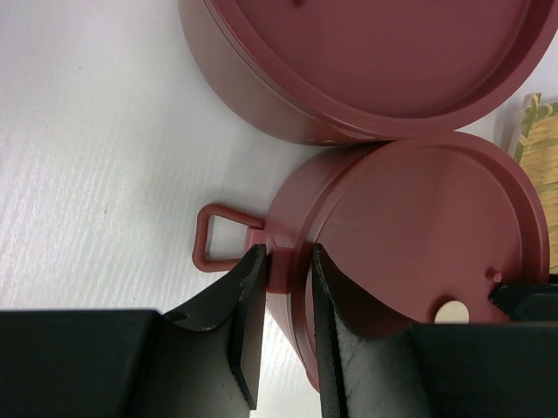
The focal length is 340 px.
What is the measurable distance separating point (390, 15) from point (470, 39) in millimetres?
34

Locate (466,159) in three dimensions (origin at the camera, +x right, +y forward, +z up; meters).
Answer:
(0.087, 0.161, 0.024)

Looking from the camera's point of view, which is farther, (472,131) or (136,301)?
(472,131)

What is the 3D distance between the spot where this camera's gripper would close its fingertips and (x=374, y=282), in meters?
0.044

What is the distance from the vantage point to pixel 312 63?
0.363ft

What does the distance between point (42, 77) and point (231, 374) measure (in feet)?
0.538

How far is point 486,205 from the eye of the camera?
0.557 feet

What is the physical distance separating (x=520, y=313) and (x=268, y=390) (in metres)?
0.149

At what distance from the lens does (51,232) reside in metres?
0.167

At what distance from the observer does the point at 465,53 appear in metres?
0.127

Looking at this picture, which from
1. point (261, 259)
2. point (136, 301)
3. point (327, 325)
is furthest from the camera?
point (136, 301)

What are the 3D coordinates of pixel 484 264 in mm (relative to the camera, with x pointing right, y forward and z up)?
(105, 176, -29)

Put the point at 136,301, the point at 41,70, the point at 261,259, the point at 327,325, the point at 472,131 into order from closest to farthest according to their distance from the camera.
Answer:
the point at 327,325, the point at 261,259, the point at 41,70, the point at 136,301, the point at 472,131

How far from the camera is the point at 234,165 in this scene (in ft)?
0.607

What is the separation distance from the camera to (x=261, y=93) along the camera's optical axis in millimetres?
127

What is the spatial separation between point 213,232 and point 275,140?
0.061m

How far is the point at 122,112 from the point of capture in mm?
167

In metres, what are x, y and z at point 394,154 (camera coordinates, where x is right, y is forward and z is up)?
(0.046, 0.142, 0.023)

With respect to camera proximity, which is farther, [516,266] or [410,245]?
[516,266]

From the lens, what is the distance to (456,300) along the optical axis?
17.4 centimetres

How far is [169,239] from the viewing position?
18.2 cm

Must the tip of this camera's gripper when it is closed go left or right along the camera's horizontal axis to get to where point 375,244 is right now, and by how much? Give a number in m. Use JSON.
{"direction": "right", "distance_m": 0.041}

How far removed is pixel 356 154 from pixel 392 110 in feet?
0.092

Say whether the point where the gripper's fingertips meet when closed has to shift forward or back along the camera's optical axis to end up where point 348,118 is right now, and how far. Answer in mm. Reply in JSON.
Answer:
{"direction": "back", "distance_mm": 41}

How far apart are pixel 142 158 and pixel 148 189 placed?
0.016 m

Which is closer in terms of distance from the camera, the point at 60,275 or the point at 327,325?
the point at 327,325

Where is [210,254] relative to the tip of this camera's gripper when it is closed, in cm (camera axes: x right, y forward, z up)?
(-4.1, 3.9, -0.6)
